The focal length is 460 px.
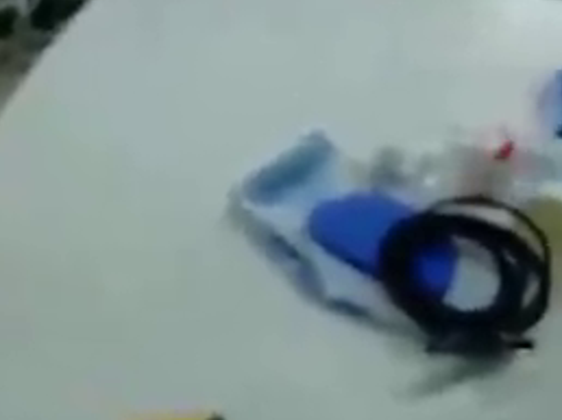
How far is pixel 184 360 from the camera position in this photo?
9.95 inches

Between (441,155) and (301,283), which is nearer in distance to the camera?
(301,283)

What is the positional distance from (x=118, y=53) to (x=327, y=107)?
31.6cm

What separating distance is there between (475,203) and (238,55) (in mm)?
369

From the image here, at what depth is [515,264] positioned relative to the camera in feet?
0.890

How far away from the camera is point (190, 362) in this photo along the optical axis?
25.2 cm

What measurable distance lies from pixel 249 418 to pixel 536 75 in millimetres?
609

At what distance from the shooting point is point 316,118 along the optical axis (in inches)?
17.59

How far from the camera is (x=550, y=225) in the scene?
0.304m

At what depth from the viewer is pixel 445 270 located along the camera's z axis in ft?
0.940

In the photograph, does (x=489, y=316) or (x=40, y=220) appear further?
(x=40, y=220)

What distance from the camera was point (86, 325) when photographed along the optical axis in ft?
0.884

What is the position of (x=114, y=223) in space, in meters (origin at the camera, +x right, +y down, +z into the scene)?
(-0.129, 0.008, 0.337)

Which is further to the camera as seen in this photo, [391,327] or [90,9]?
[90,9]

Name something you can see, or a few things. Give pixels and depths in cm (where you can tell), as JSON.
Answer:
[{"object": "flat blue-and-clear plastic packet", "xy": [286, 188]}, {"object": "round white table", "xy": [144, 157], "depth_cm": 39.8}, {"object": "coiled black cable", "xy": [465, 268]}]

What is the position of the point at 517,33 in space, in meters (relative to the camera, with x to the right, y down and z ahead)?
(0.415, -0.338, 0.733)

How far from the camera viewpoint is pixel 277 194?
0.335 meters

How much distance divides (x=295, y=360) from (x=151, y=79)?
38.7 cm
